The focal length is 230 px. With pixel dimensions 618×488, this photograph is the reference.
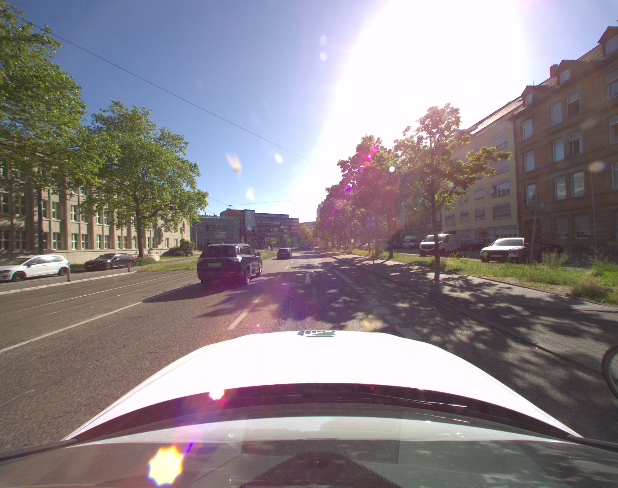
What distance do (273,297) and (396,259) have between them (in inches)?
523

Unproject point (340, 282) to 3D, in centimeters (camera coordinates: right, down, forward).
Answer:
(113, 164, 953)

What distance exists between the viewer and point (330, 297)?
6709mm

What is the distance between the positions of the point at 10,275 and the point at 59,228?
57.4 ft

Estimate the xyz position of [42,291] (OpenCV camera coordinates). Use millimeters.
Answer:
(-11981, 2149, 10226)

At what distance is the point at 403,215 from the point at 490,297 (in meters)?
51.5

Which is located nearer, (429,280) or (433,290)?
(433,290)

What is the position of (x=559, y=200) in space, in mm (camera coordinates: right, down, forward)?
(22995, -3929, 21625)

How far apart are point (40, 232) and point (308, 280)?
2655 cm

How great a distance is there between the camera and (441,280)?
873cm

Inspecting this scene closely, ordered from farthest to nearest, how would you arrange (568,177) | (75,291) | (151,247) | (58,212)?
(151,247), (58,212), (568,177), (75,291)

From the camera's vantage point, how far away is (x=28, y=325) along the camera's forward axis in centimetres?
525

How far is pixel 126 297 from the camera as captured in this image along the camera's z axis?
796cm

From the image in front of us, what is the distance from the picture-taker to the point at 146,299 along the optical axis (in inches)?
292

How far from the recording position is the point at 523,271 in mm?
8122

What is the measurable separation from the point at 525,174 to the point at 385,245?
19026 millimetres

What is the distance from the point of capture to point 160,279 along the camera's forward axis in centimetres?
1241

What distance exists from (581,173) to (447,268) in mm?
20452

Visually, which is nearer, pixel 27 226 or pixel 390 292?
pixel 390 292

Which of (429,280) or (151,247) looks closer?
(429,280)

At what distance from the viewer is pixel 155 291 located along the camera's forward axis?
890 cm

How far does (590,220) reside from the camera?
1950cm

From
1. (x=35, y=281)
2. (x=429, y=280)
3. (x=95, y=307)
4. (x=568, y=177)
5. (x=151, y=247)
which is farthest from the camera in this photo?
(x=151, y=247)
